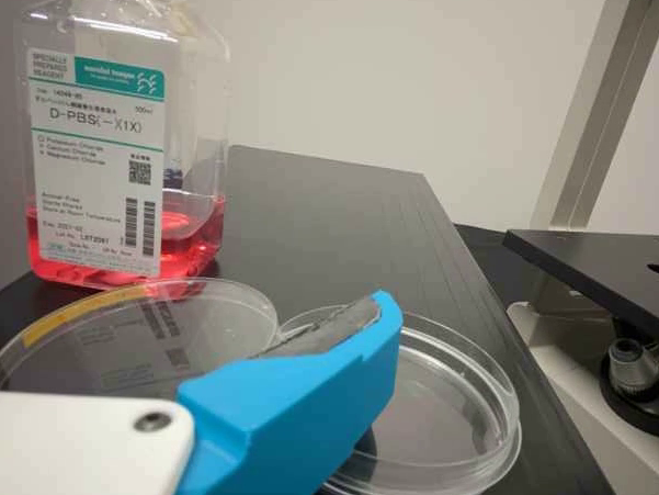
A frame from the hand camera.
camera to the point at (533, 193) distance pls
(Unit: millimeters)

1071

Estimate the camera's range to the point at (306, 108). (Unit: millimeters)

1023

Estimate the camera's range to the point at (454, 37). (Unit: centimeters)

96.3

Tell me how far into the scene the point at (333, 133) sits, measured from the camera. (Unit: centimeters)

104.0

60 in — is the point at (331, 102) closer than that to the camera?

Yes

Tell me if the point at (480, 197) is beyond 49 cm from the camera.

Yes

